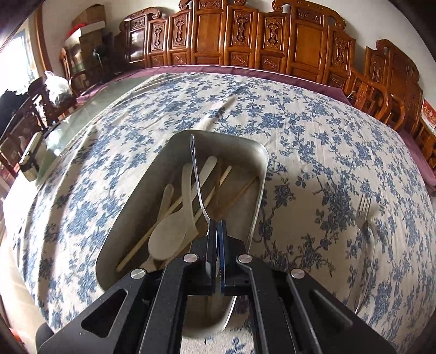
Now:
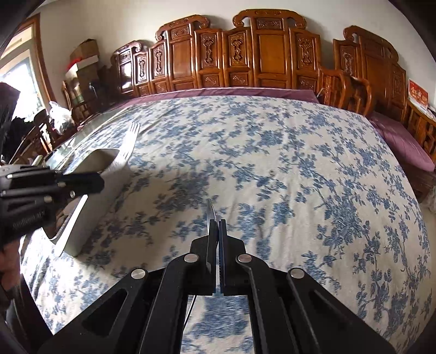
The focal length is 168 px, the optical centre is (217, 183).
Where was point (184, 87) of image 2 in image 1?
[207, 62]
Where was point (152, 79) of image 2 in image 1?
[169, 50]
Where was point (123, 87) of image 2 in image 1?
[132, 56]
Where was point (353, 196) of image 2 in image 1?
[412, 211]
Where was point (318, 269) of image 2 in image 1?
[407, 261]
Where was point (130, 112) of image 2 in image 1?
[169, 81]
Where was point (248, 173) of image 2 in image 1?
[368, 189]
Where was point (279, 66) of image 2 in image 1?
[314, 59]
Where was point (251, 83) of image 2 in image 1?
[283, 69]
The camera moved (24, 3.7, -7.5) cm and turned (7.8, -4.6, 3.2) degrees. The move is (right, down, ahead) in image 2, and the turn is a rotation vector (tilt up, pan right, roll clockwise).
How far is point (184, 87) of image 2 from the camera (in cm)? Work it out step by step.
Match in image 1: (207, 62)
Lens distortion: too large to triangulate
Depth ≈ 120.8 cm
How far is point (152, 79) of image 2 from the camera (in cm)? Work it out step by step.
Match in image 1: (169, 50)
Lens distortion: too large to triangulate
Depth ≈ 125.1 cm
